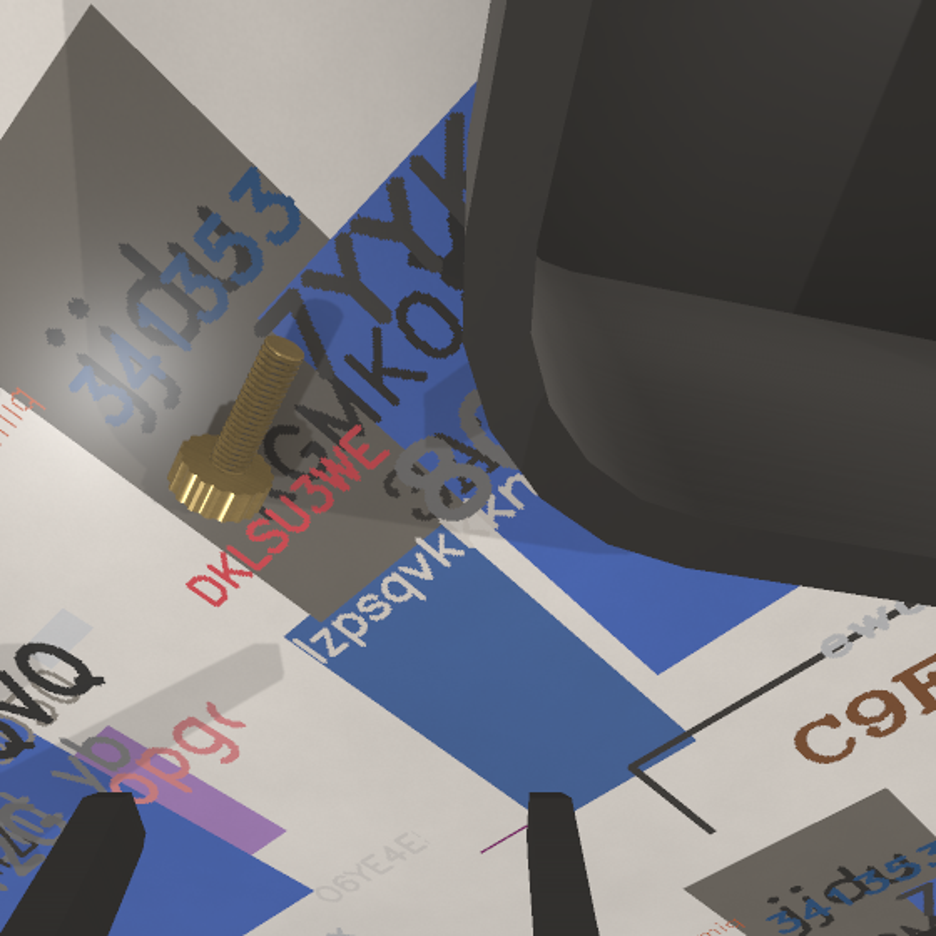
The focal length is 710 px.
how far do I still have to push forward to be even with the bolt
Measure in metres.
Answer: ~0.058 m.
Compute the left/right, up/down and forward/back components of the move to the spot at pixel (667, 300), in the hand frame. Measure in metres.
Answer: Right by 0.054 m, up by 0.056 m, forward by 0.059 m.
Quick check: fingertips to the spot at pixel (791, 640), along the approach axis, how far (metres)?
Answer: ~0.070 m.
Euclidean distance, fingertips → the spot at pixel (450, 627) (metres)?
Answer: ~0.077 m.
Please give the horizontal and the vertical move that line up the jaws with the bolt. Measure in metres.
Answer: Left by 0.028 m, up by 0.024 m.
Where does the spot at pixel (791, 640) sit, left or right, with respect to the gripper?
Answer: Right.
